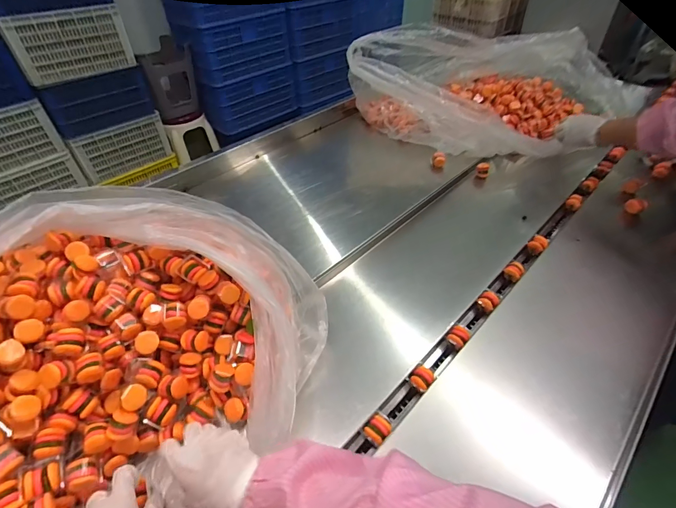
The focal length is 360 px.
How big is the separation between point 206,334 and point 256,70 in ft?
6.48

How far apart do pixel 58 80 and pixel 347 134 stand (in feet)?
4.68

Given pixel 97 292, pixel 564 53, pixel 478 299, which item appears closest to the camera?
pixel 97 292

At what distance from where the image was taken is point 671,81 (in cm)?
122.6

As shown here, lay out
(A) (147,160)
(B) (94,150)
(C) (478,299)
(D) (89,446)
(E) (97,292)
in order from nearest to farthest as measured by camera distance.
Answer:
(D) (89,446), (E) (97,292), (C) (478,299), (B) (94,150), (A) (147,160)

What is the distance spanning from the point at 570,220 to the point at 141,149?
2.05 metres

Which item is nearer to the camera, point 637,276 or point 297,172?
point 637,276

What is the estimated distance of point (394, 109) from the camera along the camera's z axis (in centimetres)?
106.9

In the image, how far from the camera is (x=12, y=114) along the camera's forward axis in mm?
1580

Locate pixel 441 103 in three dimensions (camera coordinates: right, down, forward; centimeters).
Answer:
(26.2, -38.0, 91.1)

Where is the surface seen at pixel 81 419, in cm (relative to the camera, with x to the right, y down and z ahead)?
(-32.6, 21.1, 45.9)

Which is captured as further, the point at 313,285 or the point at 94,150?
the point at 94,150

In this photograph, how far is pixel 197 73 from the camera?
1967mm

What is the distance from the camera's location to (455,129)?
0.92 meters

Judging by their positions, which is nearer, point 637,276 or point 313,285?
point 313,285

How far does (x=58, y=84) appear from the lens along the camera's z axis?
1.62 metres

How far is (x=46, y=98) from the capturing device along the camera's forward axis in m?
1.62

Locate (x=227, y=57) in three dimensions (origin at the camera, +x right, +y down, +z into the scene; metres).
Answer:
(-0.597, -1.060, 1.953)

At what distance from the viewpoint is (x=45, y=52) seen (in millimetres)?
1532

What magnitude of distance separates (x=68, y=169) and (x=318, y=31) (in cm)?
161.7

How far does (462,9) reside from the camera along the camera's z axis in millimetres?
1559

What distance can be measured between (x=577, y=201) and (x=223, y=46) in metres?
1.87

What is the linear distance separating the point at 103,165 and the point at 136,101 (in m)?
0.38
